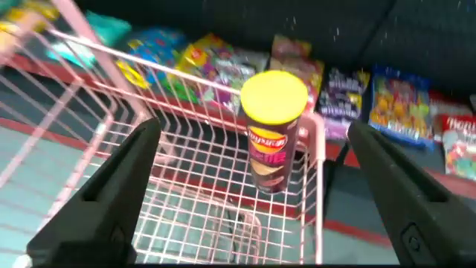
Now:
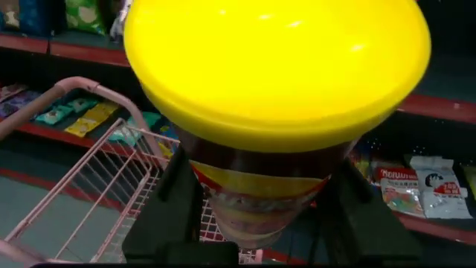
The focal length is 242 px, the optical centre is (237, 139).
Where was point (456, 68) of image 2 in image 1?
out of view
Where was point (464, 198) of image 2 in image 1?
out of view
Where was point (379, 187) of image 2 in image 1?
[441, 144]
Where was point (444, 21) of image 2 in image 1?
out of view
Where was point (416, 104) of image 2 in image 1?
out of view
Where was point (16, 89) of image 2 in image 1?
out of view
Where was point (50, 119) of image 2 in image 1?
out of view
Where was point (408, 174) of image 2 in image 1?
out of view
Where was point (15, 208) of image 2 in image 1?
out of view
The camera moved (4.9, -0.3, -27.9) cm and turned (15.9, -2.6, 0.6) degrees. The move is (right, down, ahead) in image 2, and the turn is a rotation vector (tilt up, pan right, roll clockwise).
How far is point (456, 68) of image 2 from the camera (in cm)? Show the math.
In image 1: out of view, so can't triangulate
Estimated depth ≈ 64.7 cm
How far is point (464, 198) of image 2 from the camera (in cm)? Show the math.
In image 1: out of view, so can't triangulate
Estimated depth ≈ 79.0 cm
